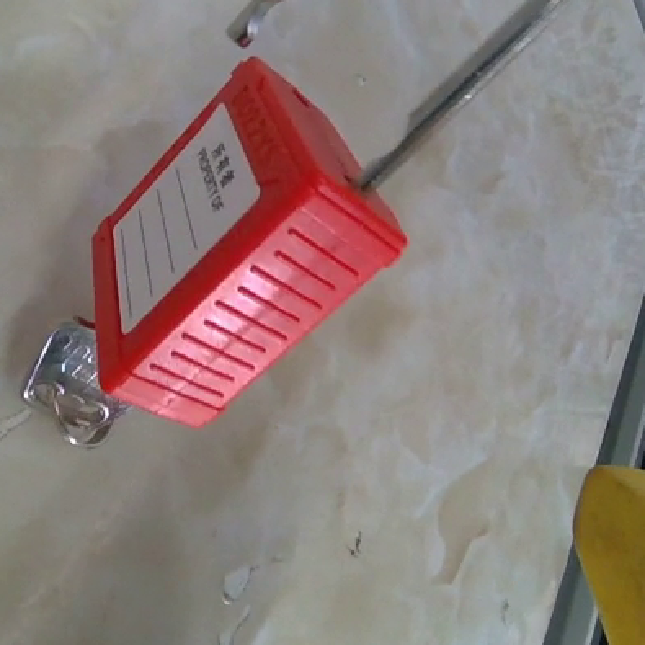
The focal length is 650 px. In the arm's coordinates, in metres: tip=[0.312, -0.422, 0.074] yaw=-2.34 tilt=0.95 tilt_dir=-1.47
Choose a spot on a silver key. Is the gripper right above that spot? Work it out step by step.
Silver key: pixel (74, 384)
Spot straight below the gripper: (88, 466)
Offset right in the picture ≈ -0.006 m
Offset up in the picture ≈ 0.016 m
Picture right, in the arm's axes = (cos(yaw), sin(yaw)) = (cos(-2.34), sin(-2.34)) = (-0.696, -0.718)
Picture up, in the arm's axes = (-sin(yaw), cos(yaw)) = (0.718, -0.696)
Move = offset right * picture right + offset up * picture up = -0.006 * (-0.696, -0.718) + 0.016 * (0.718, -0.696) = (0.016, -0.007) m
Goal = tip + move = (0.312, -0.422) + (0.016, -0.007) = (0.328, -0.429) m
Distance to move = sqrt(0.016^2 + (-0.007)^2) = 0.017 m
Lined up (within 0.02 m)? 0.017 < 0.02, so yes
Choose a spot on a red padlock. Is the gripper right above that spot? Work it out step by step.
Red padlock: pixel (237, 255)
Spot straight below the gripper: (88, 466)
Offset right in the picture ≈ -0.014 m (measured parallel to the ground, though from here the point appears right of the landing spot)
Offset up in the picture ≈ 0.031 m
Picture right, in the arm's axes = (cos(yaw), sin(yaw)) = (cos(-2.34), sin(-2.34)) = (-0.696, -0.718)
Picture up, in the arm's axes = (-sin(yaw), cos(yaw)) = (0.718, -0.696)
Move = offset right * picture right + offset up * picture up = -0.014 * (-0.696, -0.718) + 0.031 * (0.718, -0.696) = (0.032, -0.012) m
Goal = tip + move = (0.312, -0.422) + (0.032, -0.012) = (0.344, -0.434) m
Distance to move = sqrt(0.032^2 + (-0.012)^2) = 0.034 m
Lined up (within 0.02 m)? 0.034 >= 0.02, so no
